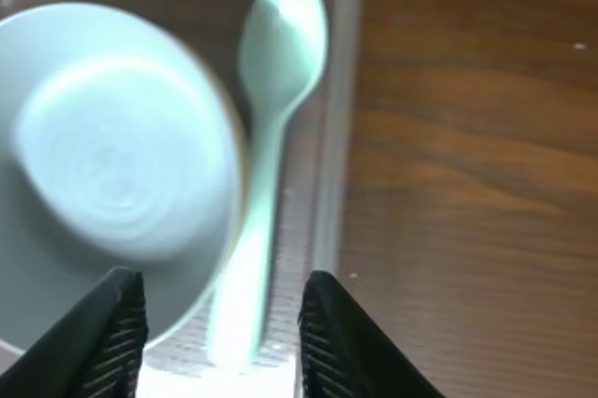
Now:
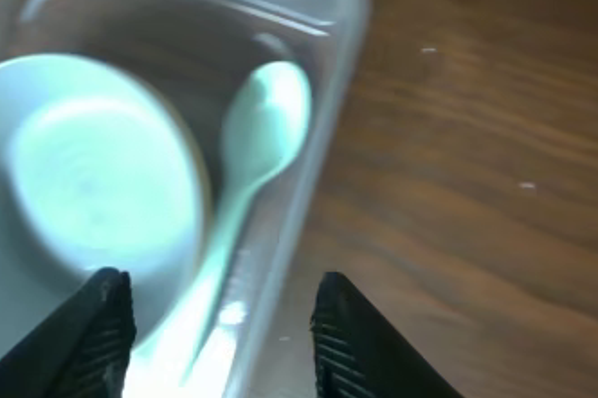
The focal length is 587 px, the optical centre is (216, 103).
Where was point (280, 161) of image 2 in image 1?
[307, 80]
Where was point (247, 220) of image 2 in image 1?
[286, 154]
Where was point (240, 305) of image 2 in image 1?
[296, 250]
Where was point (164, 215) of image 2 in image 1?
[196, 165]
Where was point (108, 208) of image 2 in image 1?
[134, 173]
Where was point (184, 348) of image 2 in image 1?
[249, 312]
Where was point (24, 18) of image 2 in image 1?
[3, 4]
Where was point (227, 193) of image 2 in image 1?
[260, 128]
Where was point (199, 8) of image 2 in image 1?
out of view
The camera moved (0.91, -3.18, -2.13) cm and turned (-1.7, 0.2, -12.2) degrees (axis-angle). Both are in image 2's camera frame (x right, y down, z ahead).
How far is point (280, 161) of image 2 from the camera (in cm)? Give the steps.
Same point in image 1: (307, 80)
Lens distortion: small
Corrected for the turn = (307, 80) rotated by (1.7, -0.2, 12.2) degrees = (310, 82)
Shift in y = 82 - 161 = -79 px
Pixels from centre = 82 - 103 = -21 px
Depth = (focal length * move down - pixels from centre * move ahead) / shift = (587 * (-3.18) - (-21) * (-2.13)) / (-79) = (-1866.66 - 44.73) / (-79) = -1911.39 / (-79) = 24.2 cm
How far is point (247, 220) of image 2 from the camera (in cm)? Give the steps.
Same point in image 1: (286, 154)
Lens distortion: small
Corrected for the turn = (286, 154) rotated by (1.7, -0.2, 12.2) degrees = (273, 150)
Shift in y = 150 - 220 = -70 px
Pixels from centre = 150 - 103 = 47 px
Depth = (focal length * move down - pixels from centre * move ahead) / shift = (587 * (-3.18) - 47 * (-2.13)) / (-70) = (-1866.66 - (-100.11)) / (-70) = -1766.55 / (-70) = 25.2 cm
